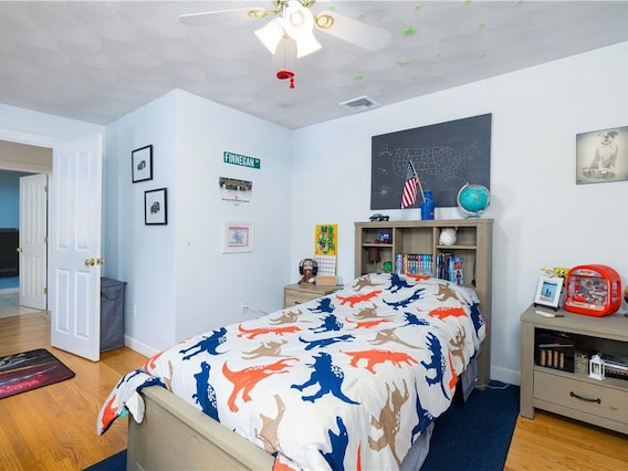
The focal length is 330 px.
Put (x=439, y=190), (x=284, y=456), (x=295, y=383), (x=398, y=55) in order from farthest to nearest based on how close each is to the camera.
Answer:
(x=439, y=190), (x=398, y=55), (x=295, y=383), (x=284, y=456)

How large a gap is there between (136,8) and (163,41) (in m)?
0.33

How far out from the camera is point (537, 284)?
8.23ft

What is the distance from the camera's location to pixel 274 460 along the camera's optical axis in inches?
41.8

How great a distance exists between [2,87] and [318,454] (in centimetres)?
381

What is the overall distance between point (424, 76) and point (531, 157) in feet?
3.38

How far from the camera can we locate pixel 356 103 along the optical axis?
321 cm

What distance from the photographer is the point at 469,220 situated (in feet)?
8.55

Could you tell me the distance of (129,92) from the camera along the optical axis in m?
2.93

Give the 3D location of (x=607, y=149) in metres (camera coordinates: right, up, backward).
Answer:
(1.98, 0.58, -2.35)

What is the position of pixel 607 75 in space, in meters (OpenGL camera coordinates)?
(1.98, 1.08, -2.36)

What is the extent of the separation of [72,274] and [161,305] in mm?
1070

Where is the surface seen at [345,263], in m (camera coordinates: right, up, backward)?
(0.33, -0.30, -3.62)

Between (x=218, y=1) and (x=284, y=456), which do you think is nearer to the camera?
(x=284, y=456)

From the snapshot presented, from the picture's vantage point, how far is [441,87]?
2.93m

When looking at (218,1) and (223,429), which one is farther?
(218,1)

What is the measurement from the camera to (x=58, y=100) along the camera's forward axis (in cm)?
308

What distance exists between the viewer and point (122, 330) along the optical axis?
3442 mm

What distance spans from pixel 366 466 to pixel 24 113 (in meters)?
4.30

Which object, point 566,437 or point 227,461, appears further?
point 566,437

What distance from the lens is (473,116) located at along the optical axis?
112 inches

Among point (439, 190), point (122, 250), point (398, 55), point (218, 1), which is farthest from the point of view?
point (122, 250)

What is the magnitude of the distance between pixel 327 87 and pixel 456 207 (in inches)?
59.3
